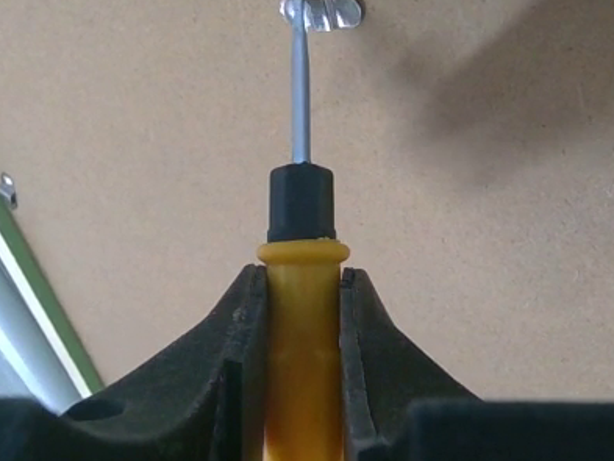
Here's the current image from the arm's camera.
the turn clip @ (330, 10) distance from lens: 6.0 inches
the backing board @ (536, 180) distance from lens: 6.2 inches
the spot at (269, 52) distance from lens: 6.9 inches
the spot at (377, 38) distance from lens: 6.1 inches
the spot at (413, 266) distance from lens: 7.8 inches
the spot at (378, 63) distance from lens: 6.3 inches
